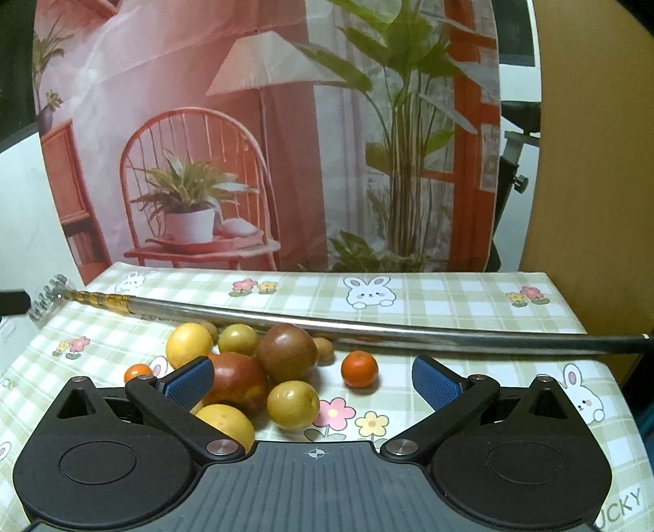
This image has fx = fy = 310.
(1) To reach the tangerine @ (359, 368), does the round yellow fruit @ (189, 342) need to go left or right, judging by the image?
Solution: Right
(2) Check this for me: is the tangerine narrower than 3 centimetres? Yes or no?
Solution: No
